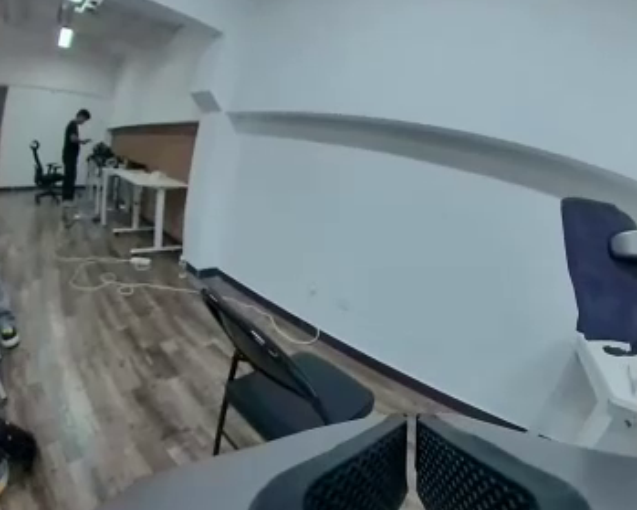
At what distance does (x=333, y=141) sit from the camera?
1.789 metres

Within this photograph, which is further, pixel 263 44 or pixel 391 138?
pixel 263 44

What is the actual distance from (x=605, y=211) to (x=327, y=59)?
6.294ft

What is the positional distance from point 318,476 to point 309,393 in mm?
547

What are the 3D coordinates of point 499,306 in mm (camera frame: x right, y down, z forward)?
(874, 248, 1131)

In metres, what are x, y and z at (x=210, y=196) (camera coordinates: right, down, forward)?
(-0.990, -0.529, 2.593)

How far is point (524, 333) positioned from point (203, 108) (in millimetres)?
3111

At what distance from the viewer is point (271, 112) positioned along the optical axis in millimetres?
2006

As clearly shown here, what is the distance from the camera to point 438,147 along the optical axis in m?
1.314

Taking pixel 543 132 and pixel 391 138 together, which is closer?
pixel 543 132

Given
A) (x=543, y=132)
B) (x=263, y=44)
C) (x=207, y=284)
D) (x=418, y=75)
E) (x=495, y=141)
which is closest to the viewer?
(x=543, y=132)

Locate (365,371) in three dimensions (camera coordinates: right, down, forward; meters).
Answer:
(0.273, 0.746, 1.648)

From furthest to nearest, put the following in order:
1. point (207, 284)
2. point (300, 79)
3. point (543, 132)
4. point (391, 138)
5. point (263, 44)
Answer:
point (207, 284)
point (263, 44)
point (300, 79)
point (391, 138)
point (543, 132)

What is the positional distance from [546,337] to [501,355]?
25.9cm

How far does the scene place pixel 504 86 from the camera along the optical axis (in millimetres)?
958

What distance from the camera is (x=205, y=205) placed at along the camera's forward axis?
2592mm

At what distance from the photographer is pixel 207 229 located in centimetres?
266.7

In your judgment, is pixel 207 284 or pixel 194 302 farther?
pixel 207 284

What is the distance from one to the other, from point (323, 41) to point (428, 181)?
1.223 metres

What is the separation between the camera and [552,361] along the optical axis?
37.10 inches

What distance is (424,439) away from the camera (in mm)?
85

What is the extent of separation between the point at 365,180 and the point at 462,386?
1345 mm

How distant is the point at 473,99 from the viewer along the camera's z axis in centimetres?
106.0
